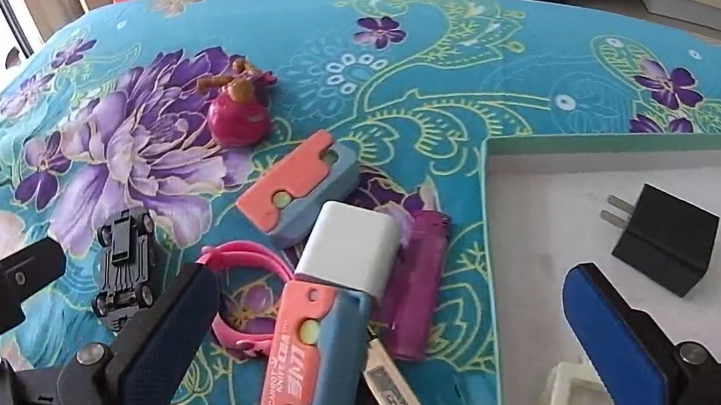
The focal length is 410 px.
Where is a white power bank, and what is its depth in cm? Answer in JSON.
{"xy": [351, 245], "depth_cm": 18.8}
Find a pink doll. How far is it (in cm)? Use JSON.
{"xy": [238, 108], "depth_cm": 24.0}
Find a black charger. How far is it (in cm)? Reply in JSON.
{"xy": [663, 238], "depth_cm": 16.6}
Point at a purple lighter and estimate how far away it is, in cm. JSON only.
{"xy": [420, 285], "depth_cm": 19.0}
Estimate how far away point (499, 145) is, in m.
0.218
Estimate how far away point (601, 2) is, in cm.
122.3
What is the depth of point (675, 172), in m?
0.224
